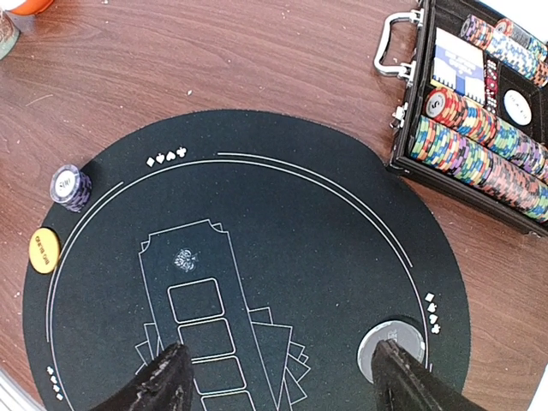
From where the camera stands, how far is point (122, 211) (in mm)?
249

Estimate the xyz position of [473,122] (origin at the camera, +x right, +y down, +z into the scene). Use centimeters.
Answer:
(18.3, -7.5, 22.2)

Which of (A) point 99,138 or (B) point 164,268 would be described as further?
(A) point 99,138

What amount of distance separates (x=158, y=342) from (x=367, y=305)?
0.188m

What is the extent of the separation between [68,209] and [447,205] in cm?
38.3

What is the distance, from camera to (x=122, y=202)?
25.0 cm

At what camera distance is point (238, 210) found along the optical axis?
0.248m

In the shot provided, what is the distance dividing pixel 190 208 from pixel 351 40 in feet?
0.813

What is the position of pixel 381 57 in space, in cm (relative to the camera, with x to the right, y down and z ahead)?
(11.0, -15.5, 27.1)

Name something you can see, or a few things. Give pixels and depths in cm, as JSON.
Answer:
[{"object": "open black case", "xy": [402, 128], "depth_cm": 23.1}, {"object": "orange disc", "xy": [43, 249], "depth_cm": 23.8}, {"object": "round black mat", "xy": [257, 171], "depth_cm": 25.4}, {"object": "card deck", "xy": [456, 64], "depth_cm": 24.8}, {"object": "grey disc", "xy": [409, 337], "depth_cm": 22.1}]

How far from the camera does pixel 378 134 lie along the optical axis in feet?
0.865

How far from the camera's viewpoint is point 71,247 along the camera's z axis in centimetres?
24.2

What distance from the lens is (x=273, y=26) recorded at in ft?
0.947

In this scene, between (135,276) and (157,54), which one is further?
(157,54)

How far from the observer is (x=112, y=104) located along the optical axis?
10.75 inches

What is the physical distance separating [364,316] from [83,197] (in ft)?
0.934

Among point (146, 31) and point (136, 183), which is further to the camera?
point (146, 31)

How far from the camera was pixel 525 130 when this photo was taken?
25.9cm
